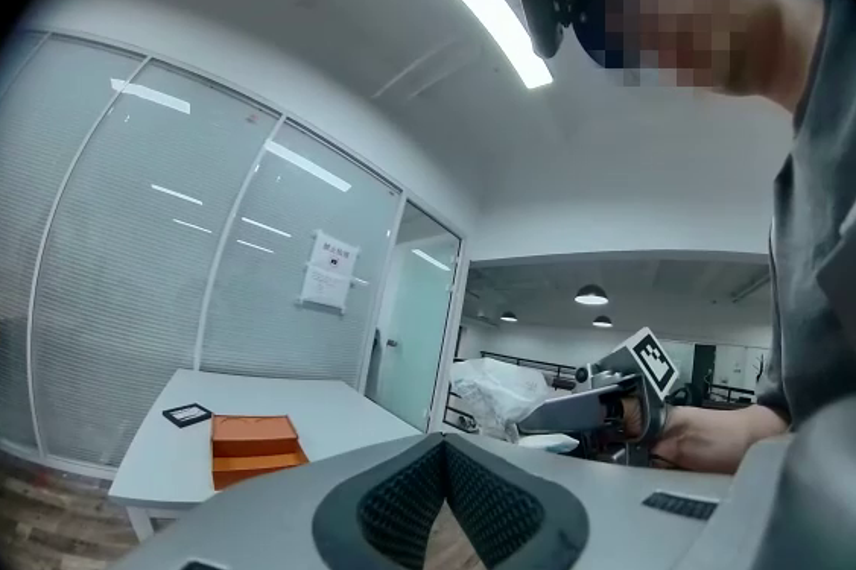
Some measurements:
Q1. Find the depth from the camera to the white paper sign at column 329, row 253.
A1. 141.5 cm.

